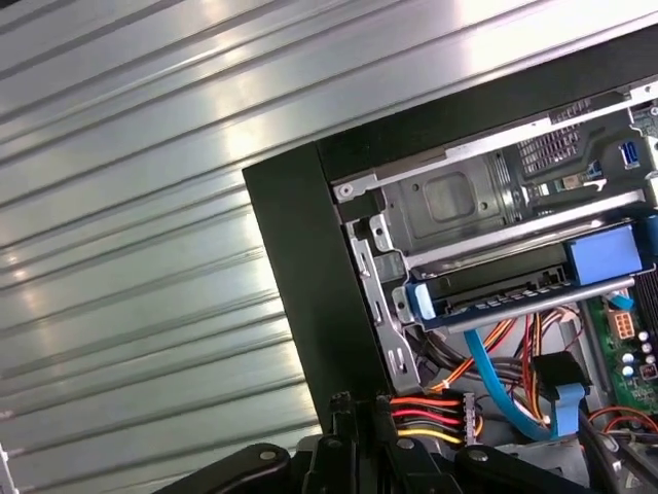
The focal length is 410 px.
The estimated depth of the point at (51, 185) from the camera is 394 millimeters.
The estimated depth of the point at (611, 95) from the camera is 166 millimeters.
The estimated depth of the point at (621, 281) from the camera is 189 millimeters.
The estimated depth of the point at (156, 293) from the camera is 385 millimeters.
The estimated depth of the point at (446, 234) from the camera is 340 millimeters.
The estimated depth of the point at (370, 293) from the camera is 185 millimeters.
